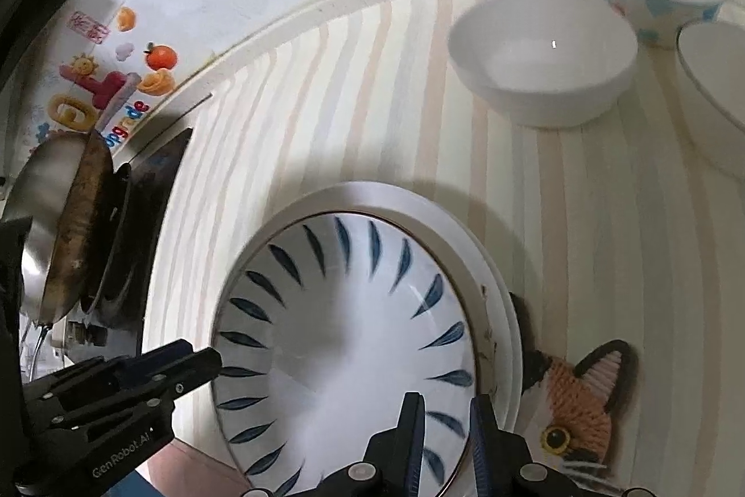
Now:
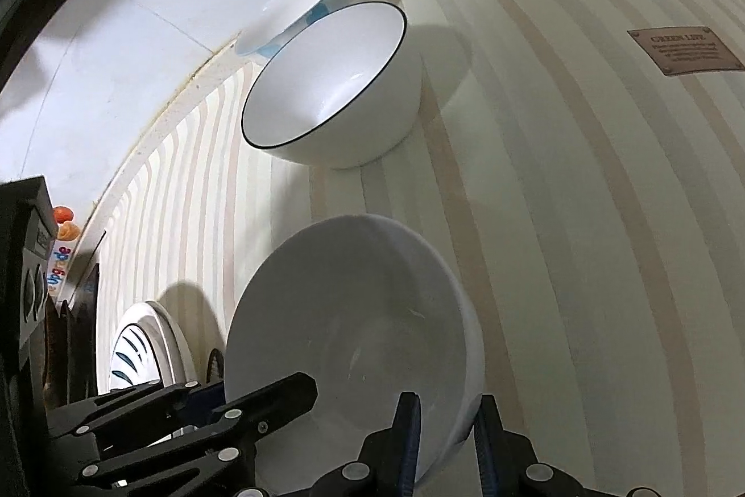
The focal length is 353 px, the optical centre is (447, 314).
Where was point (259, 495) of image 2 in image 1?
on the gripper
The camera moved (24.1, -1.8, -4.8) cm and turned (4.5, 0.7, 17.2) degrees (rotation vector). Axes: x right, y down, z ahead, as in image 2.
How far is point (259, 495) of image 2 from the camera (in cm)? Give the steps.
Match in image 1: it moves with the camera, so can't triangulate
Estimated depth ~ 6.6 cm
